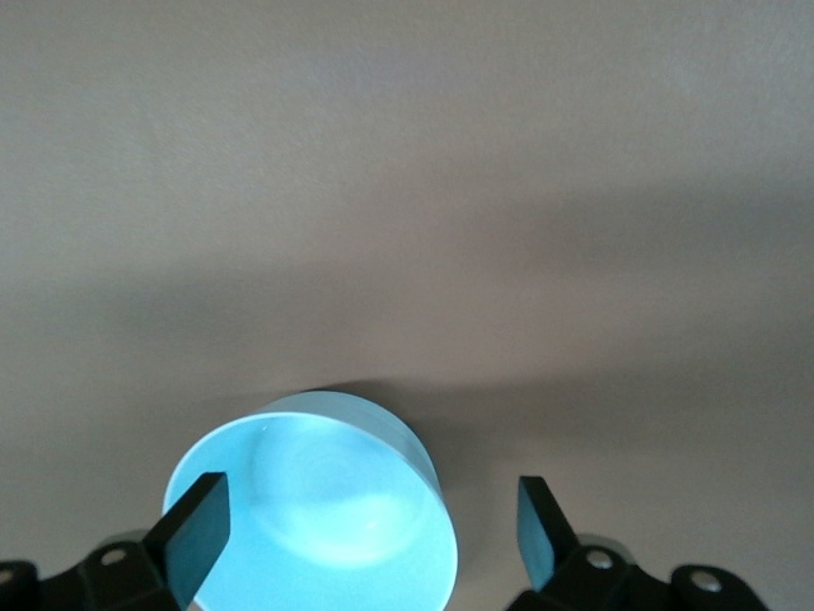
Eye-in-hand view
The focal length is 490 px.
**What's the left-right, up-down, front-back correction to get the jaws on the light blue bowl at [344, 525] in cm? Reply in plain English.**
The fingertips need to go 2.1 centimeters to the left, 5.7 centimeters down and 7.3 centimeters forward.

